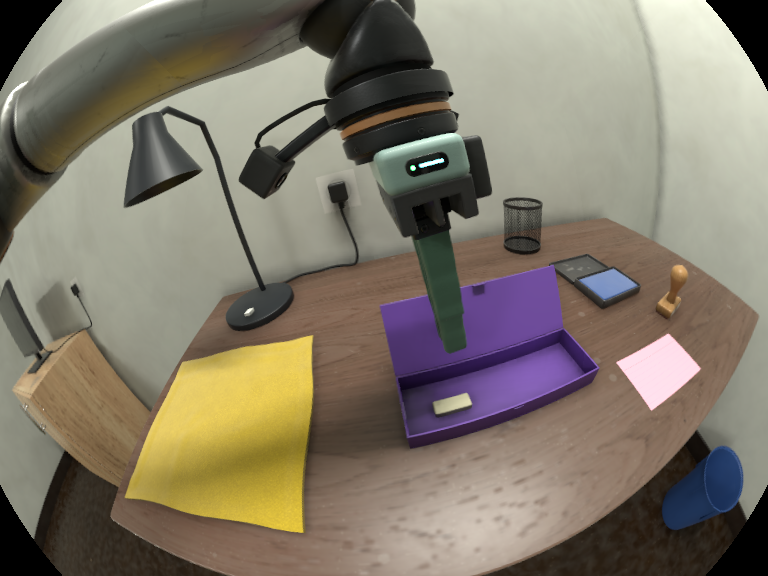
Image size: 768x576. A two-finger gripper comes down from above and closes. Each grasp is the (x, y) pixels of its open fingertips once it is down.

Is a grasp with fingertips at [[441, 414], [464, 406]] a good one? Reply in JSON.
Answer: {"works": false, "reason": "too_narrow"}

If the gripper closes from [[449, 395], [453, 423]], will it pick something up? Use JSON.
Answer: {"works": true}

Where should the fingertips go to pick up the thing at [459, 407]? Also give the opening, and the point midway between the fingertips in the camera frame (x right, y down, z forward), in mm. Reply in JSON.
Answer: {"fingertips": [[447, 393], [457, 424]], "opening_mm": 38, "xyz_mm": [65, 115, 225]}

